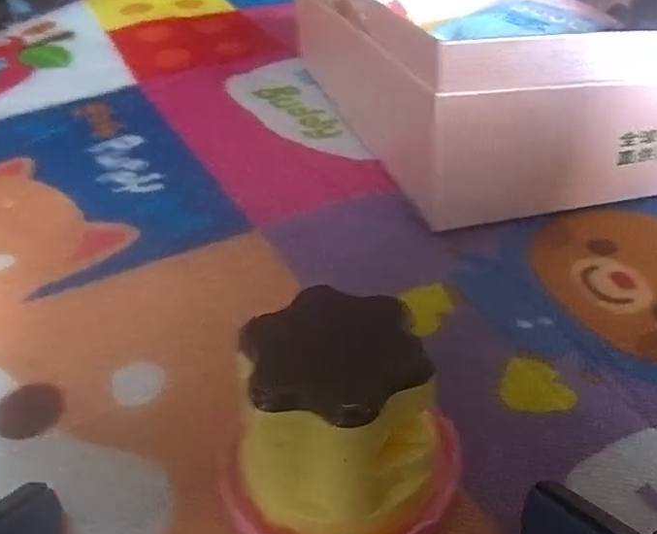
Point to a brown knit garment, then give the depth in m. I'd need a view that shows the brown knit garment, and this one doesn't.
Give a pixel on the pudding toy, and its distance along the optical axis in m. (336, 441), 0.133 m
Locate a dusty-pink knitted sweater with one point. The camera can't see the dusty-pink knitted sweater from here.
